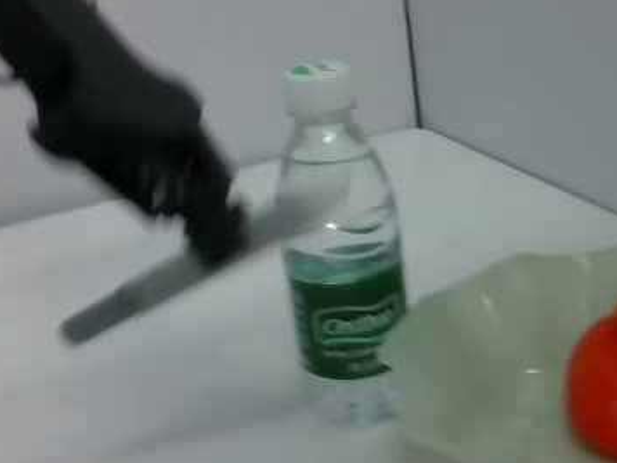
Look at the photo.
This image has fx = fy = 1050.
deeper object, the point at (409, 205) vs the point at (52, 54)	the point at (409, 205)
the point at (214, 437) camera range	545 mm
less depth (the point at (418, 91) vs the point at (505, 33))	the point at (505, 33)
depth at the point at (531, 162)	837 mm
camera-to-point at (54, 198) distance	913 mm
